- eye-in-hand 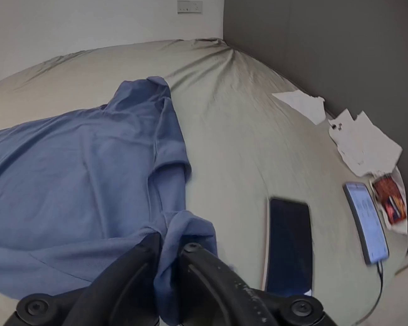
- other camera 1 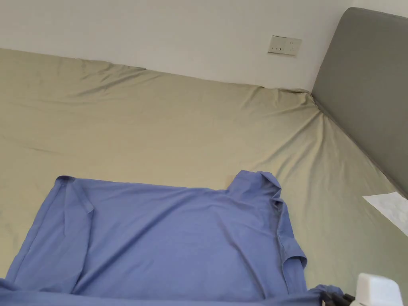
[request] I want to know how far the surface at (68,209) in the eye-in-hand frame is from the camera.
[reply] ~19.6 cm.
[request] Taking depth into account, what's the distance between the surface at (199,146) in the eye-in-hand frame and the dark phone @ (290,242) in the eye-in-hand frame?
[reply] ~21.2 cm.
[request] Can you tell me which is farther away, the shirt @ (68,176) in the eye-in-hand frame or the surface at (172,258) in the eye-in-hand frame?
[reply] The shirt @ (68,176) in the eye-in-hand frame.
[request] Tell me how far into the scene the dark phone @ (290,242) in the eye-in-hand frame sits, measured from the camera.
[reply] ~20.8 cm.
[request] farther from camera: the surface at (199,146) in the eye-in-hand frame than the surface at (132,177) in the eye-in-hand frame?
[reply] Yes.
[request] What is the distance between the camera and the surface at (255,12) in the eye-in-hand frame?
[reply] ~65.4 cm.
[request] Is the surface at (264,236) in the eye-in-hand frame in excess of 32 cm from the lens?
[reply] No.
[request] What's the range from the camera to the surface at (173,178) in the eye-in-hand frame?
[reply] ~25.1 cm.
